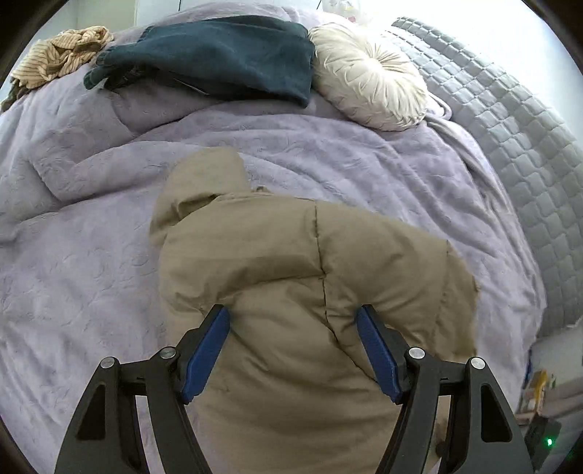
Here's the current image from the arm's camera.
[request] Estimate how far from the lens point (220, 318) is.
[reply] 103 millimeters
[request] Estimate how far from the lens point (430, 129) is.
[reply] 427 millimeters
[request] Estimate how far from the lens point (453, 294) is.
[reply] 118 millimeters
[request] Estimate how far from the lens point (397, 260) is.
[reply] 121 millimeters
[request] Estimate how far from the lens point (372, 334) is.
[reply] 94 millimeters
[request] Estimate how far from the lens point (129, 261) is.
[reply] 200 millimeters
